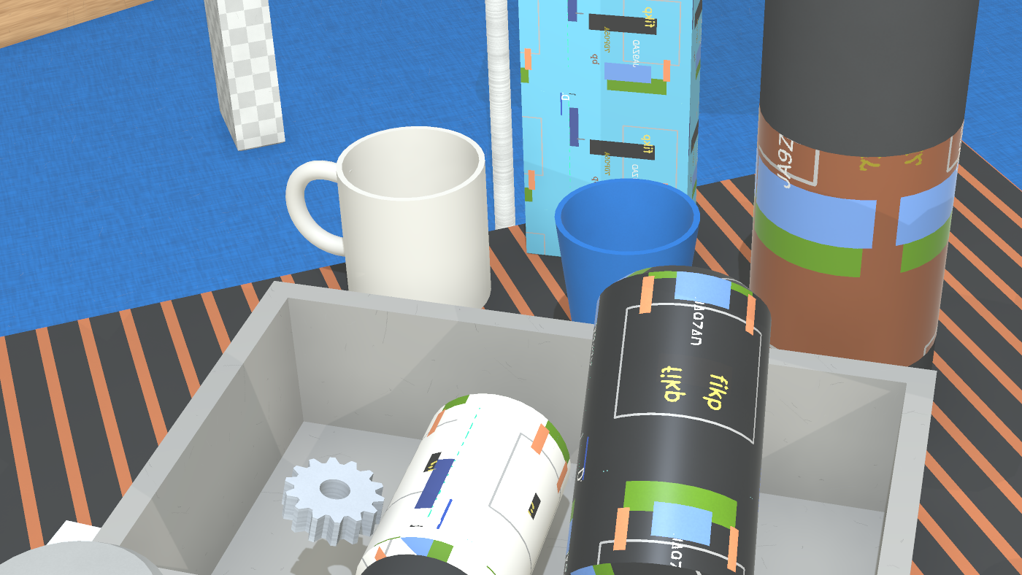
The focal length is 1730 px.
Operator: Camera-to-pixel column 861, row 229 range?
(A) 73.9cm
(B) 129.8cm
(C) 227.8cm
(D) 399.8cm
Robot: A
Operator: the mug at pixel column 406, row 230 vs pixel column 747, row 29, which is further away
(A) the mug at pixel column 406, row 230
(B) pixel column 747, row 29
Robot: B
Operator: Distance between the gear at pixel column 332, row 501 and pixel column 934, row 72 please
(A) 14.5cm
(B) 29.8cm
Robot: B
Operator: If you stretched a string from pixel column 539, row 500 straight to the mug at pixel column 406, row 230, how long would it be?
(A) 11.9cm
(B) 20.1cm
Robot: B
